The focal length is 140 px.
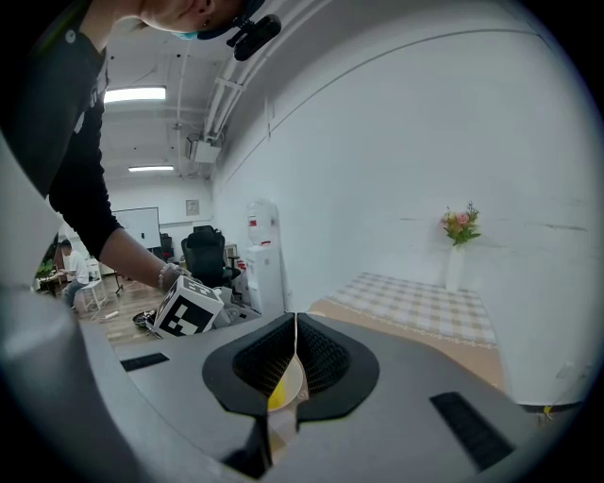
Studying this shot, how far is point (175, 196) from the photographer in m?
3.570

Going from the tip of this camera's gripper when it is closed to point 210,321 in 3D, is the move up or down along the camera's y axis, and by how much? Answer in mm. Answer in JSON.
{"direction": "down", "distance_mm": 56}

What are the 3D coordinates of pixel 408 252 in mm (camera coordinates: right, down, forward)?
(523, 51, 590)

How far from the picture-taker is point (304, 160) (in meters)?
1.048

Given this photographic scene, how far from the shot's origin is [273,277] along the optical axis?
1.459 metres

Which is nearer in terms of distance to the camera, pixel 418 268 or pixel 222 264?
pixel 418 268

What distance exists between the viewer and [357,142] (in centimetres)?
70.3

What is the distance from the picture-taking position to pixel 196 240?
142.9cm

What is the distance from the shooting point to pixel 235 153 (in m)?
2.215

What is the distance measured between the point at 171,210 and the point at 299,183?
4.764m

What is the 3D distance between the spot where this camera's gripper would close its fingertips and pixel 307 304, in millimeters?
1272

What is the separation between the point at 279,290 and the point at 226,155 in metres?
3.067

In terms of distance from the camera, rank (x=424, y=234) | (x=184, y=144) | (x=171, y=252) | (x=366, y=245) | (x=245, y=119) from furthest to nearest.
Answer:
(x=171, y=252) → (x=184, y=144) → (x=245, y=119) → (x=366, y=245) → (x=424, y=234)

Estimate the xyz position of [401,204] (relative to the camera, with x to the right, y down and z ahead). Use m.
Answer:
(0.490, -0.181, 0.588)

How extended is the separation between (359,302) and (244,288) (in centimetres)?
178.5

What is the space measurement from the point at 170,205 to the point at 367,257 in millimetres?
5398

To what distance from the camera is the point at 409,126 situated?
1.540ft

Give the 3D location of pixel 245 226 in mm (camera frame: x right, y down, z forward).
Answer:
(-858, -239, 2181)

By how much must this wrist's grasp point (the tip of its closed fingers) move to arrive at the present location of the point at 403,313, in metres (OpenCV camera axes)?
(0.347, 0.183, 0.270)

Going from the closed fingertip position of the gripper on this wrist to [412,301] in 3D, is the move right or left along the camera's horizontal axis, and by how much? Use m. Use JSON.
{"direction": "right", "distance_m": 0.428}

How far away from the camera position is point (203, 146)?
2234mm

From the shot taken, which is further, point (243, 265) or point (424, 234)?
point (243, 265)

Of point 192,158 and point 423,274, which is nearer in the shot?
point 423,274

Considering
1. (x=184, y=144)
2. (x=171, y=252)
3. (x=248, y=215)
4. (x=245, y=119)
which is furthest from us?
(x=171, y=252)

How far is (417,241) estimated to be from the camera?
55.1 centimetres

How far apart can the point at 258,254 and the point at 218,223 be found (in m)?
3.163

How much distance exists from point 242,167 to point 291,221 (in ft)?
4.928
